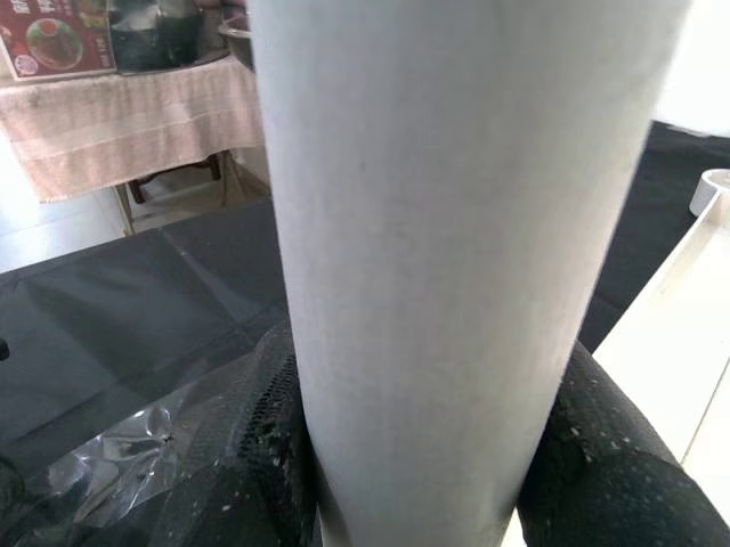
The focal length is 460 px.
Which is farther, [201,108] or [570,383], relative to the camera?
[201,108]

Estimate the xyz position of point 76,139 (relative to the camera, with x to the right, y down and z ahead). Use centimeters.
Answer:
(-47.9, -21.3, 76.2)

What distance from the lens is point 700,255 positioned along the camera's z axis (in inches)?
13.98

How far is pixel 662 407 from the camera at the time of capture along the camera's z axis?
9.53 inches

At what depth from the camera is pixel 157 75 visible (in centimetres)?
82.7

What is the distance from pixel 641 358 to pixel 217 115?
898mm

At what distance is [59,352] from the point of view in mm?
304

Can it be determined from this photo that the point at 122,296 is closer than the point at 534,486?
No

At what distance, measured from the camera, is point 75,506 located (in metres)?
0.23

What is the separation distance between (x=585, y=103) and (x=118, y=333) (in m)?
0.34

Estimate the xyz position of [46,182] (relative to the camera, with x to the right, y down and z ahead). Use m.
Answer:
(-0.523, -0.139, 0.751)

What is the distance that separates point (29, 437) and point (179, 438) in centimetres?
8.4

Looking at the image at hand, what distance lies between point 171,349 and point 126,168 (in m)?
0.65

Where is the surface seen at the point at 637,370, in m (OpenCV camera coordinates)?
(0.157, 0.060, 0.263)

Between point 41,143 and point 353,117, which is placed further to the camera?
point 41,143

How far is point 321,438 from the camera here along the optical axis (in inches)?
2.43

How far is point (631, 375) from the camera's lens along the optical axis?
0.26 meters

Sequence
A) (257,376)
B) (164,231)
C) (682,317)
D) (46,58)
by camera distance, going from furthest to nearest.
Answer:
1. (46,58)
2. (164,231)
3. (682,317)
4. (257,376)

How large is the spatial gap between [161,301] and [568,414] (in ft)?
1.11

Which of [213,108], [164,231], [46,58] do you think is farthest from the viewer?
[213,108]

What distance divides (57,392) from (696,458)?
0.35m

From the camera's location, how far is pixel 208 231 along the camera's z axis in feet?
1.39

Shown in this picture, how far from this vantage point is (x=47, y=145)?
73.4cm
